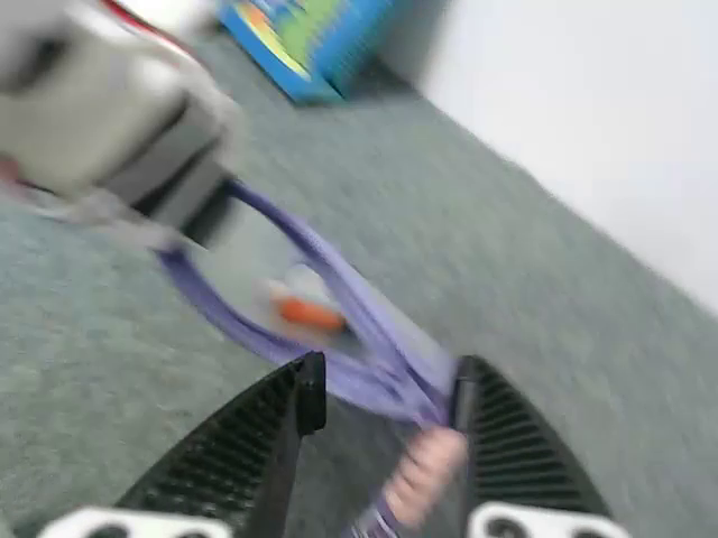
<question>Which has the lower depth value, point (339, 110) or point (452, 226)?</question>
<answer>Point (452, 226)</answer>
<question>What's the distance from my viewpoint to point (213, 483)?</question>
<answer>8.1 centimeters</answer>
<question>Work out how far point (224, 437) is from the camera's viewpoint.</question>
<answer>9.1 centimeters</answer>
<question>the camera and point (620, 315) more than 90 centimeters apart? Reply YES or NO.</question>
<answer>NO</answer>
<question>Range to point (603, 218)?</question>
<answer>48.3 centimeters</answer>
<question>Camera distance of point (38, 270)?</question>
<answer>34.3 centimeters</answer>
